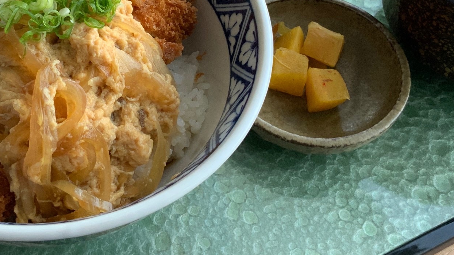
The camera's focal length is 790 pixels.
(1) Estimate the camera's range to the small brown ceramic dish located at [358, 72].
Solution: 0.391 m
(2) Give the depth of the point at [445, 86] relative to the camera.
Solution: 0.389 m
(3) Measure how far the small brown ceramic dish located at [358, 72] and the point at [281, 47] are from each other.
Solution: 0.041 m
